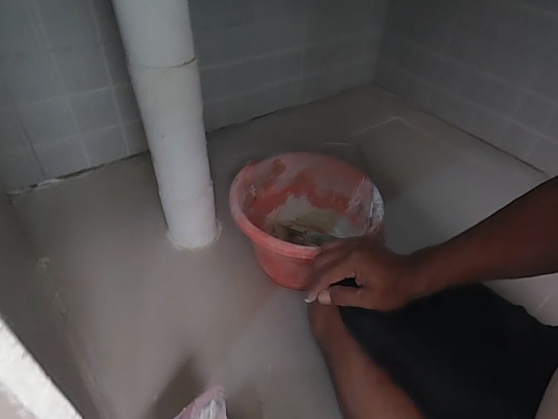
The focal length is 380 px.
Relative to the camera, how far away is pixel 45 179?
80.8 centimetres

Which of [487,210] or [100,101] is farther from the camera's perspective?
[487,210]

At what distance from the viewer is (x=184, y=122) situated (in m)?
0.558

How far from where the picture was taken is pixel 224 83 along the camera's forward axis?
3.172 feet

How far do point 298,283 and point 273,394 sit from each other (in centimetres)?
18.2

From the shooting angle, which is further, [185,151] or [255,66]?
[255,66]

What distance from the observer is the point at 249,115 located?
113.4cm

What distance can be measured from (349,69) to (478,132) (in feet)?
1.436

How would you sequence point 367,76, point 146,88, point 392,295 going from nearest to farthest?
point 392,295 → point 146,88 → point 367,76

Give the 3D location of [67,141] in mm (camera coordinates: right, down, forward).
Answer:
(-418, -135, 794)

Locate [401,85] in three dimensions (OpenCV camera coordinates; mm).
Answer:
(426, -428, 1299)

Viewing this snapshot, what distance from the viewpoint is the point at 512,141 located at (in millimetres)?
1022

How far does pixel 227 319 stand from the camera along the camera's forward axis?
633mm

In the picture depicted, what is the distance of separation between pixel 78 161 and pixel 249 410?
61.0 cm

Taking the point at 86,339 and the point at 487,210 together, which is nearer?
the point at 86,339

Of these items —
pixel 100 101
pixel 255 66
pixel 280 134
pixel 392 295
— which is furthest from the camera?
pixel 280 134

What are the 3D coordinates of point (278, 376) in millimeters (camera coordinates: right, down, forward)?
(1, 245, 560)

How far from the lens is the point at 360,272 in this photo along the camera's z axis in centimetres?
46.0

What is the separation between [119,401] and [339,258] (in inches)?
13.92

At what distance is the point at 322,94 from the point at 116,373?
95.4cm

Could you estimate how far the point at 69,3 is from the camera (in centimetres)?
66.6

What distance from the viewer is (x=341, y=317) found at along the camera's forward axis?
1.568ft

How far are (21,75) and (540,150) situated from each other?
1181mm
